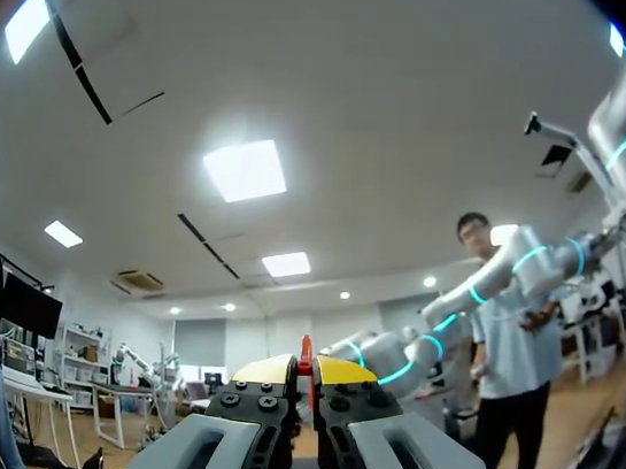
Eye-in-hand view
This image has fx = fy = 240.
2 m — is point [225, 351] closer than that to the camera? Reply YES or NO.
NO
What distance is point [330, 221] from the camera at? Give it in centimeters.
Point [330, 221] sits about 273.6 cm away.
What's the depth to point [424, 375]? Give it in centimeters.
Approximately 45.9 cm.
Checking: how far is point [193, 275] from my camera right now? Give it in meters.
The depth is 3.481 m.
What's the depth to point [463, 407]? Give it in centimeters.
The depth is 159.3 cm.
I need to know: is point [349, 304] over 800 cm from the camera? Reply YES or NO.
NO
